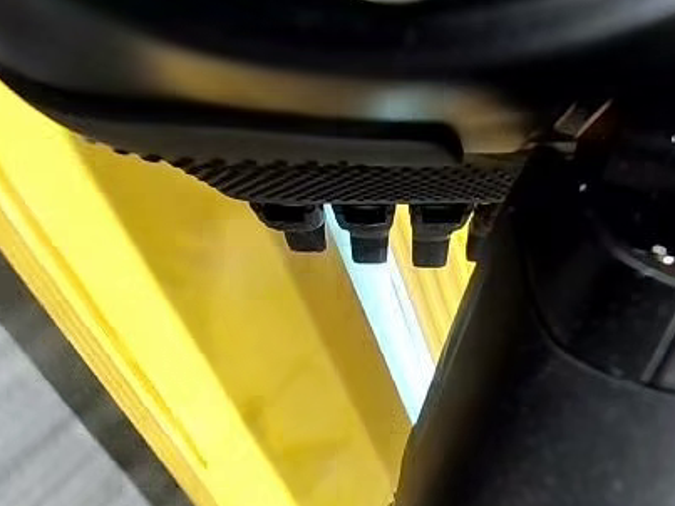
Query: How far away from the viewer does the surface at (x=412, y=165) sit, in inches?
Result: ~2.9 in
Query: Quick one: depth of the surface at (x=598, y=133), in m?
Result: ~0.057 m
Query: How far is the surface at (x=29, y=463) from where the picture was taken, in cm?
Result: ~64.8 cm
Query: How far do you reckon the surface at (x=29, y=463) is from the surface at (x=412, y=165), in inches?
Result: ~28.9 in
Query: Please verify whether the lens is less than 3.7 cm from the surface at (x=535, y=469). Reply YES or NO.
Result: NO
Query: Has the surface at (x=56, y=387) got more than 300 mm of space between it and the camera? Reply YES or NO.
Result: YES
